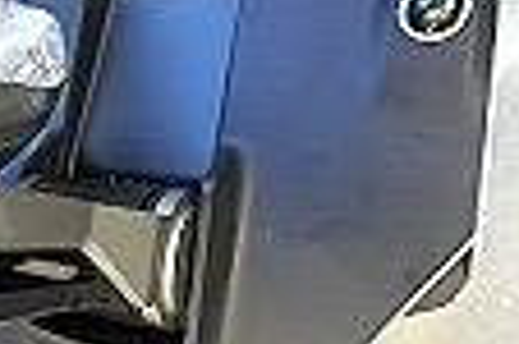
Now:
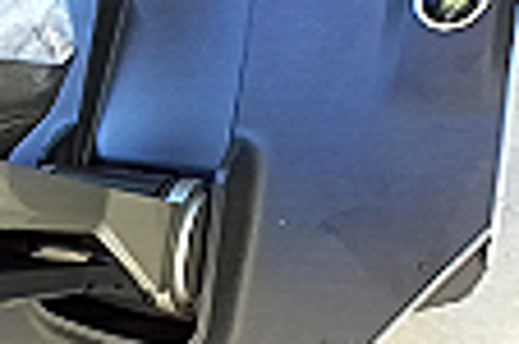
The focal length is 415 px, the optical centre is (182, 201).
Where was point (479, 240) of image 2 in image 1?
[462, 250]
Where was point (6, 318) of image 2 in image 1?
out of view
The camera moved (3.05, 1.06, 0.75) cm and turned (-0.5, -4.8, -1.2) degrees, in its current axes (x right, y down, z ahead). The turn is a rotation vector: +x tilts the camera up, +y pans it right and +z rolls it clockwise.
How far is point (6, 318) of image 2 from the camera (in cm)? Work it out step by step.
Same point in image 1: out of view, so can't triangulate
Estimated depth ≈ 51.7 cm
